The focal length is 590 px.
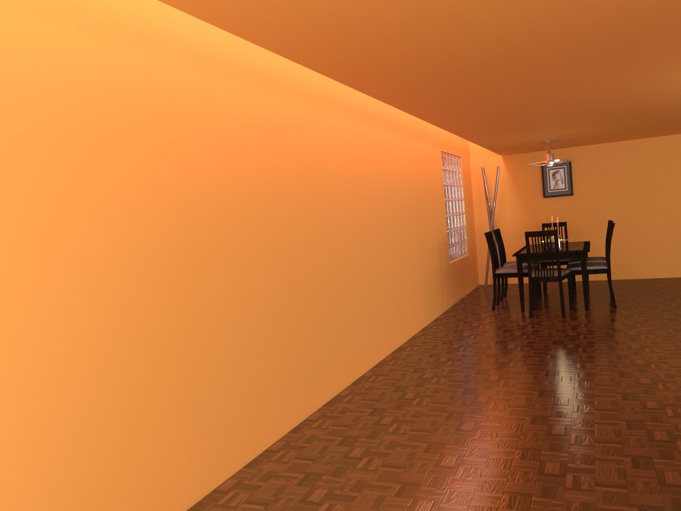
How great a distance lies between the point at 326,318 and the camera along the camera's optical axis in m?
3.52

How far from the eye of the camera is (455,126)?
469cm

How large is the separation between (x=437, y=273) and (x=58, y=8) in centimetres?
467

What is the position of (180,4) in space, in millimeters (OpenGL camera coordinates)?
(-459, 720, -1692)

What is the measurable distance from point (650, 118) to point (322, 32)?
428cm

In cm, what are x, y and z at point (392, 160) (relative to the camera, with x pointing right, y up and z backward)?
(43, 79, -489)

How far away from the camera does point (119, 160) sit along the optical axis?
6.73 feet

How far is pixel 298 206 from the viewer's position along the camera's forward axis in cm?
328

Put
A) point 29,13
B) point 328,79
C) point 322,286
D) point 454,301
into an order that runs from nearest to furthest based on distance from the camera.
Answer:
1. point 29,13
2. point 322,286
3. point 328,79
4. point 454,301

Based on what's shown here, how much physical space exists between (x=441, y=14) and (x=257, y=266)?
142 centimetres

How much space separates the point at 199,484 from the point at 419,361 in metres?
2.19

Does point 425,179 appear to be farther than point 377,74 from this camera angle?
Yes

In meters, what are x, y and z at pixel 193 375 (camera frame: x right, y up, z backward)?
(-0.59, -0.48, -2.35)

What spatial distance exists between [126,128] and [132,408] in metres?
0.98

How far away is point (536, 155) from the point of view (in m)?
7.67

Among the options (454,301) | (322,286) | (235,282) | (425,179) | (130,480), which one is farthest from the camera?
(454,301)

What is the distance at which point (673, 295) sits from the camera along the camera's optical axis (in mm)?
5987

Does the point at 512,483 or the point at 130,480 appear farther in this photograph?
the point at 512,483

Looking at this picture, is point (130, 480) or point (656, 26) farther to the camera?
point (656, 26)

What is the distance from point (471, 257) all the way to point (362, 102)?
3.88m

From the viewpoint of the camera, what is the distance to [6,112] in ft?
5.47

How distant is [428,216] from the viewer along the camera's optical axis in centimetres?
584

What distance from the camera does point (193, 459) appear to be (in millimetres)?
2323
